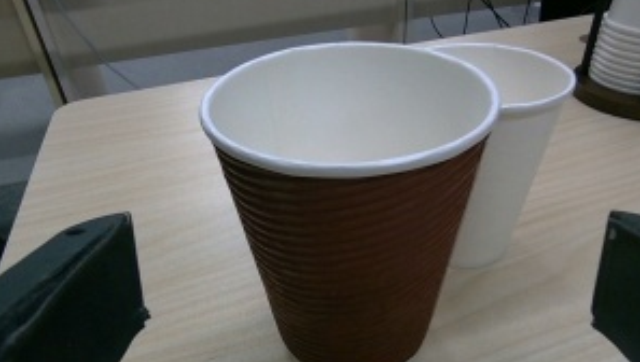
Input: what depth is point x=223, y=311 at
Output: Approximately 20.9 cm.
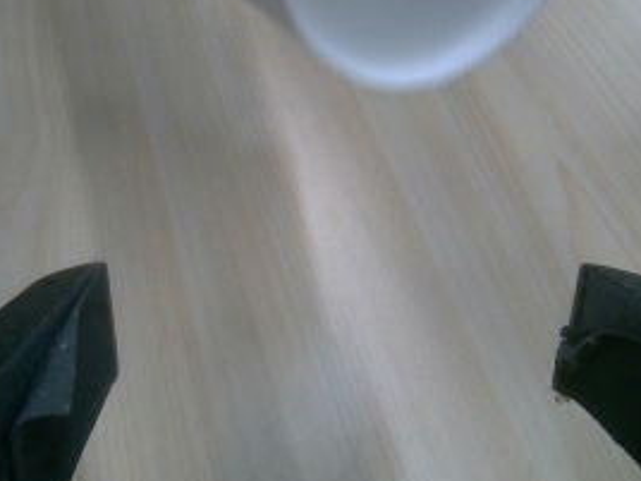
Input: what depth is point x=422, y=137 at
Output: Approximately 20.0 cm.
